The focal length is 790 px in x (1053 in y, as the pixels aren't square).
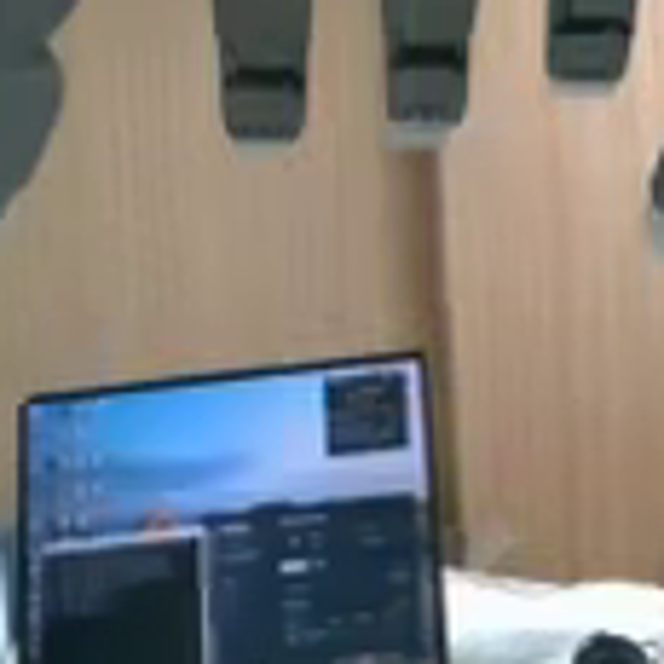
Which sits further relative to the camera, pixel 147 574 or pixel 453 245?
pixel 453 245

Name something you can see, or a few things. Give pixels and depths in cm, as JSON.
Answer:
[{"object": "monitor", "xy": [233, 534], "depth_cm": 103.0}]

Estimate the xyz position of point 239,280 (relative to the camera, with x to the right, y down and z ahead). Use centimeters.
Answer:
(-31.5, -13.7, 276.7)

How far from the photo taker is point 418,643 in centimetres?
99.0

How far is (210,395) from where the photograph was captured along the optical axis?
3.473ft

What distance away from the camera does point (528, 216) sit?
101.30 inches

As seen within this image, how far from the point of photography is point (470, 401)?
8.260 feet

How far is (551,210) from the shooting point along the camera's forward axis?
258.8 centimetres

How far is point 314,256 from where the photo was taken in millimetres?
2779

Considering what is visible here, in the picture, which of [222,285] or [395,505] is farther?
[222,285]

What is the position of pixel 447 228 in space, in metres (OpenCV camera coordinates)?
(0.375, -0.253, 2.538)

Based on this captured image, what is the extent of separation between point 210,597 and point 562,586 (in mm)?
1781

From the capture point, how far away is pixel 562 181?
102.44 inches

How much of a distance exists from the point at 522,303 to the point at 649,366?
0.483 meters

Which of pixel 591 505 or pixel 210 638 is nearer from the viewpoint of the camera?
pixel 210 638

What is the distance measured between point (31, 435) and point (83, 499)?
96 mm

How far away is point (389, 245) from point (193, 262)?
68.2 centimetres

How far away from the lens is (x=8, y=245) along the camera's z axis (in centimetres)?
273.8
